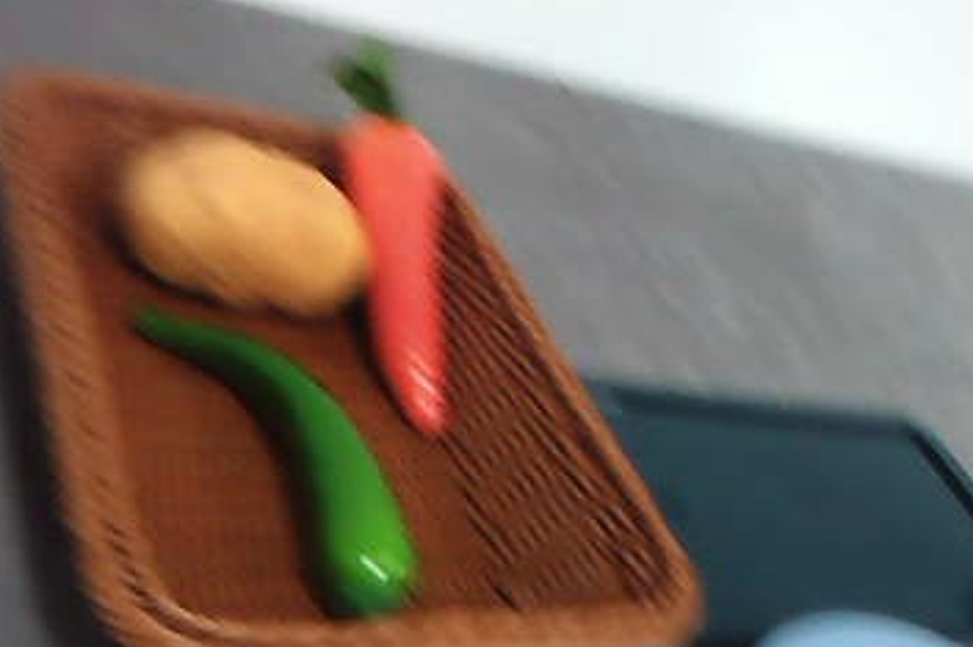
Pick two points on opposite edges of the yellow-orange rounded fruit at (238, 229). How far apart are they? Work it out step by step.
Actual span: about 6.3 cm
Edges: (214, 300), (268, 146)
Span in pixels = sqrt((268 - 214)^2 + (300 - 146)^2) = 163 px
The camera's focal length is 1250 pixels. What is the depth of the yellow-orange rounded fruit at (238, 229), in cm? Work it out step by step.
Depth = focal length * actual span / span in pixels = 1250 * 6.3 / 163 = 48.3 cm
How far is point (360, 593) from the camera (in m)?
0.385
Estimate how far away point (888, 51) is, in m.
1.003
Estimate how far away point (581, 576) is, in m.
0.439
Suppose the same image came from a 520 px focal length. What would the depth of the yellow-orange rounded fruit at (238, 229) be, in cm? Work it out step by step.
Depth = focal length * actual span / span in pixels = 520 * 6.3 / 163 = 20.1 cm
